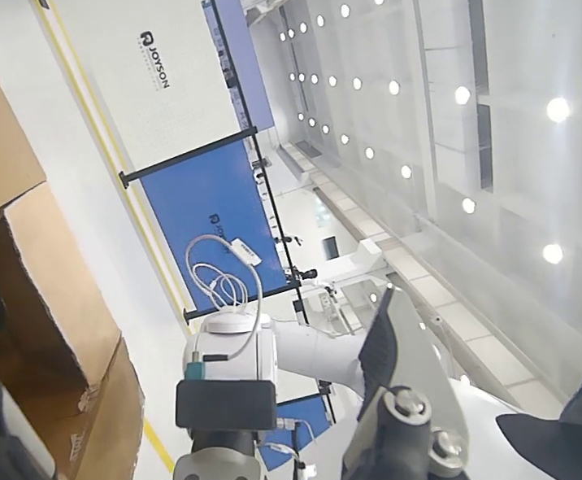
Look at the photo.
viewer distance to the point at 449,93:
231.4 inches
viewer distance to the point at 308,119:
321.1 inches
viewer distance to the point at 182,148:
122.1 inches
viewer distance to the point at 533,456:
17.8 inches
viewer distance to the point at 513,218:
220.1 inches
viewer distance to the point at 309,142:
326.4 inches
